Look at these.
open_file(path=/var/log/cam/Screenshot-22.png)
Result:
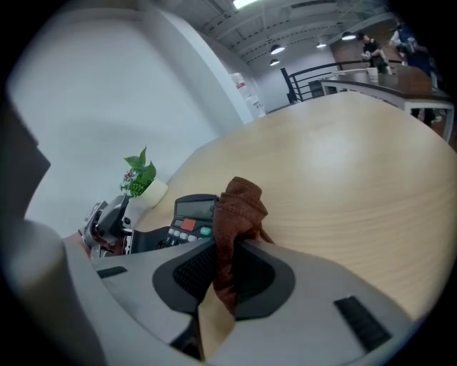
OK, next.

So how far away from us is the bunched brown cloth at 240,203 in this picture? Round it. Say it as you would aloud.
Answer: Nine centimetres
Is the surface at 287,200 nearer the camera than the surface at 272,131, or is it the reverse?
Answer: The surface at 287,200
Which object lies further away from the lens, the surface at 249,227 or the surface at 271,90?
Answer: The surface at 271,90
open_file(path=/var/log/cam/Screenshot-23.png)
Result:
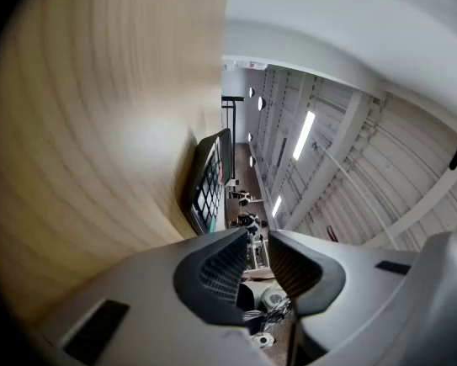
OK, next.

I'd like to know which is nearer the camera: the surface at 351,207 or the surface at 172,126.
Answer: The surface at 172,126
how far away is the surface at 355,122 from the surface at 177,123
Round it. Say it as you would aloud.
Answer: Two hundred forty centimetres
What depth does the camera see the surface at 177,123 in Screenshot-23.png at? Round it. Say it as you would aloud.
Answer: Ten centimetres
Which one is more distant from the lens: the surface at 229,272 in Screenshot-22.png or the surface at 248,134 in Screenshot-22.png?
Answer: The surface at 248,134 in Screenshot-22.png
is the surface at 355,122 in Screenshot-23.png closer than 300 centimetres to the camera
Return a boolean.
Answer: True
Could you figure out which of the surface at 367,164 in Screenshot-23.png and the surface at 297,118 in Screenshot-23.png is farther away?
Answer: The surface at 297,118 in Screenshot-23.png
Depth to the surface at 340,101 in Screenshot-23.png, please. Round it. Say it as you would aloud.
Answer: One hundred fifty centimetres
